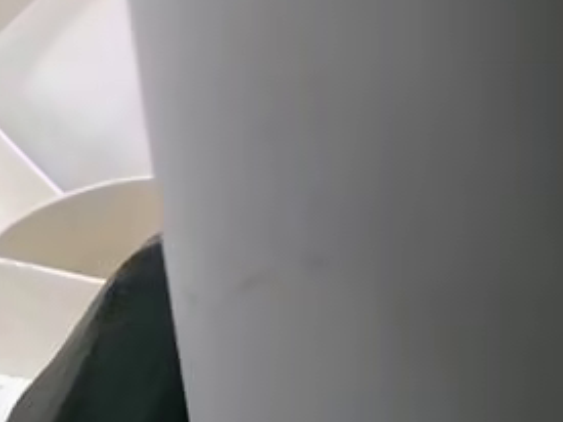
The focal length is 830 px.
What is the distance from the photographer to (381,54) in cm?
4.8

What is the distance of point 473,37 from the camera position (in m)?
0.04

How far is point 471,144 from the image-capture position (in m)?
0.05

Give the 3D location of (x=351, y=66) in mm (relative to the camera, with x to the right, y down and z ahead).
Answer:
(4, -9, 49)

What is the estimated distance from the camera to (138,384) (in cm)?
6.2

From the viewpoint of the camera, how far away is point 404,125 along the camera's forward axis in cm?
5.0

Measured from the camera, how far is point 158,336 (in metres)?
0.07

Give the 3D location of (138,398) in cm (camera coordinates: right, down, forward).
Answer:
(-1.0, 1.3, 6.1)

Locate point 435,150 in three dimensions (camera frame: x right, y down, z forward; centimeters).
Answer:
(0.9, -0.4, 5.0)

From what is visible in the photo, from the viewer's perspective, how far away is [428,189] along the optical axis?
0.168ft

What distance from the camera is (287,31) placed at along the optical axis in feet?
0.16

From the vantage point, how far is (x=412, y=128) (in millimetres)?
49
